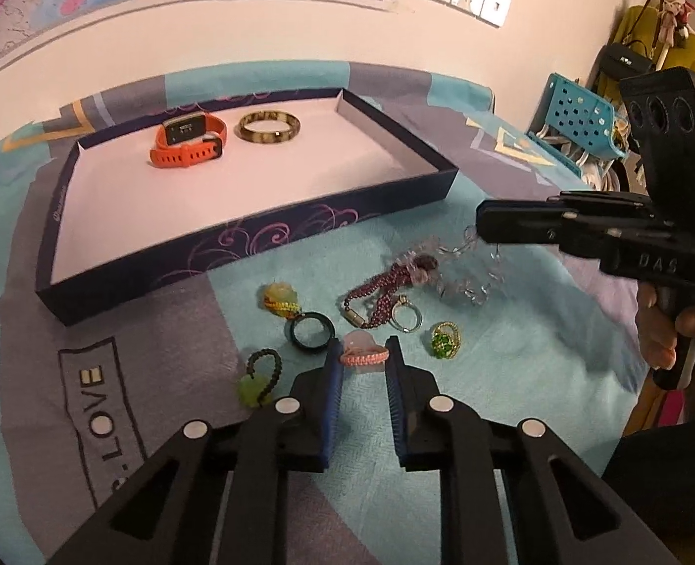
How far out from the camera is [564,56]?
529 millimetres

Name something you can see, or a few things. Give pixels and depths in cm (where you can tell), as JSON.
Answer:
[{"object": "tray", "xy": [240, 242], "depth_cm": 15.6}, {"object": "clear bead strand", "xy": [463, 277]}, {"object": "pink braided pendant", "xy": [365, 354], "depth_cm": 11.0}]

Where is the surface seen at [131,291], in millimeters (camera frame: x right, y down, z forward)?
(-115, 6, 132)

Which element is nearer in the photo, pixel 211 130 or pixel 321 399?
pixel 321 399

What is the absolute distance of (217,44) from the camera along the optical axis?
0.843 ft

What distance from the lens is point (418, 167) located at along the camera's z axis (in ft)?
0.833

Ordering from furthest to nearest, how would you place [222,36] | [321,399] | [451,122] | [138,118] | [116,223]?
[451,122] > [222,36] > [138,118] > [116,223] > [321,399]

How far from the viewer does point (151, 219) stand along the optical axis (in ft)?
0.556

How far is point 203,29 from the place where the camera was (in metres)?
0.232

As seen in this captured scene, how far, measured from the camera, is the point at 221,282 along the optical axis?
0.510 feet

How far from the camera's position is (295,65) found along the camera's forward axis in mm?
321

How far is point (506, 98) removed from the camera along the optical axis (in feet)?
1.895

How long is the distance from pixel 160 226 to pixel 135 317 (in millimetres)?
66

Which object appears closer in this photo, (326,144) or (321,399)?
(321,399)

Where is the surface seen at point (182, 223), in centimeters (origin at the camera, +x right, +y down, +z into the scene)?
(-10.7, -3.7, 17.4)

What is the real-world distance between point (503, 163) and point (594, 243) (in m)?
0.275

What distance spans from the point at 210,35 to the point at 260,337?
353 mm

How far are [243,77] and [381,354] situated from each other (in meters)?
0.361
